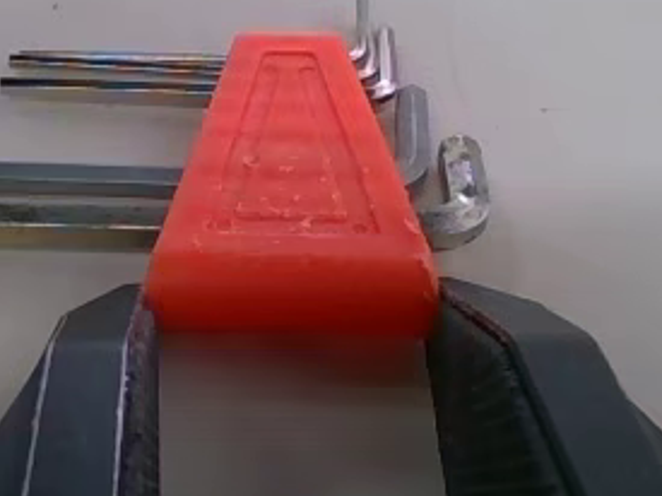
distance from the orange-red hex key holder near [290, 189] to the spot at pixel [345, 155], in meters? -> 0.009 meters
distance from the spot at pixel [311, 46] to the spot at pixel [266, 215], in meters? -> 0.035 meters
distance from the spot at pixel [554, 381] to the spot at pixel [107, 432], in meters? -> 0.033 meters
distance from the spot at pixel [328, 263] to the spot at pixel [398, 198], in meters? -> 0.013 meters
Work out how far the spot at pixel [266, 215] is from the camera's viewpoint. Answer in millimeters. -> 96 millimeters
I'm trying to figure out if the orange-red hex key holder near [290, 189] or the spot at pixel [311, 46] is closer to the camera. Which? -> the orange-red hex key holder near [290, 189]
